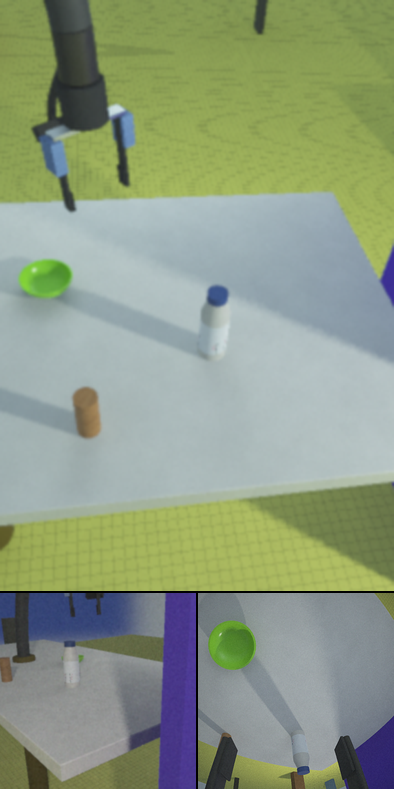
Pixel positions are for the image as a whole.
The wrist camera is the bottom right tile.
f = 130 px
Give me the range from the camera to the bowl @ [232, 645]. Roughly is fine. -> Estimated at 20 cm.
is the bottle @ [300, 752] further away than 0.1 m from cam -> yep
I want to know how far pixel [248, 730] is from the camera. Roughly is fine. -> About 33 cm from the camera.
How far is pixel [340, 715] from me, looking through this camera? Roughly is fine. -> 34 cm, roughly.
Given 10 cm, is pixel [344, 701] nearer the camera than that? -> nope
